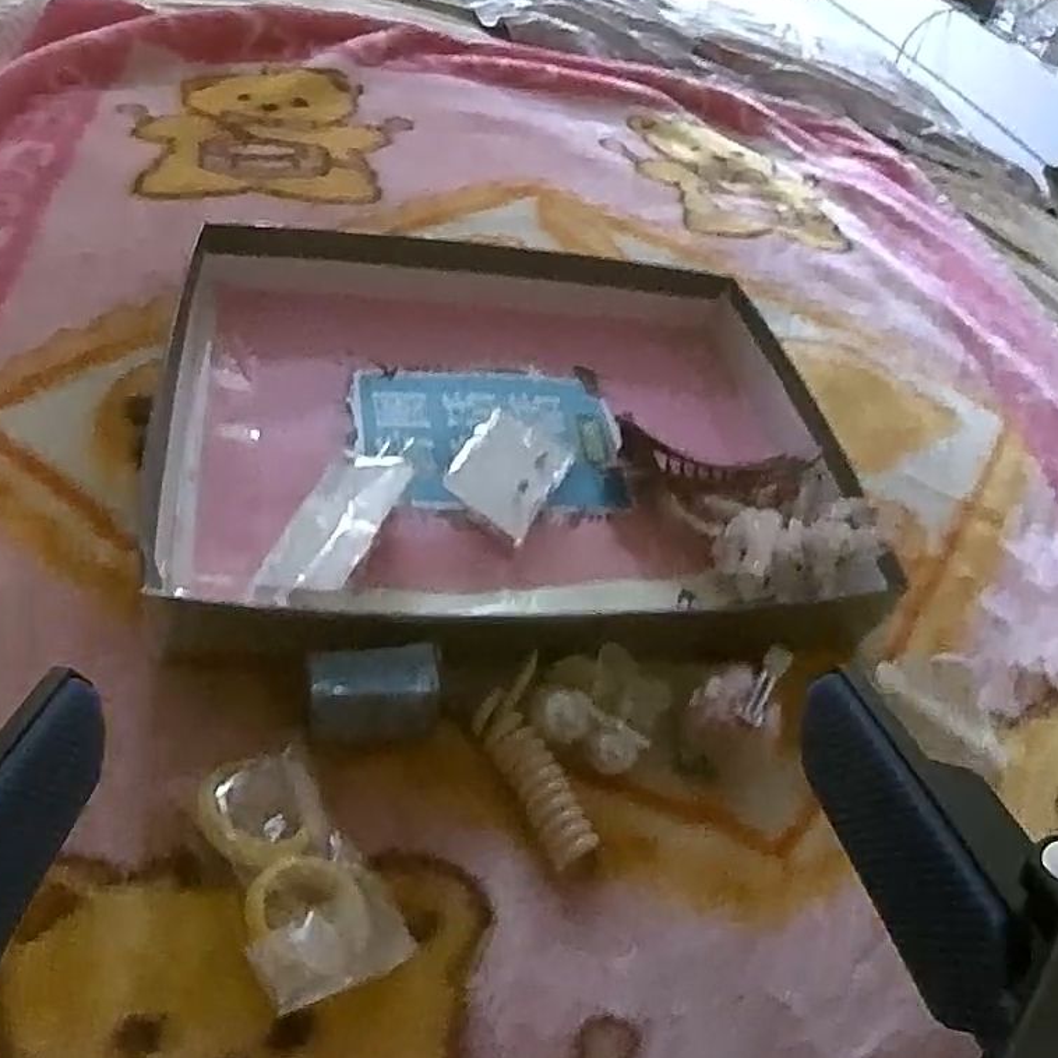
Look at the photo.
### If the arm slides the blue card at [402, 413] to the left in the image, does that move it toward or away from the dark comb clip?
away from

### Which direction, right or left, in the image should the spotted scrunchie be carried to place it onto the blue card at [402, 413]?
left

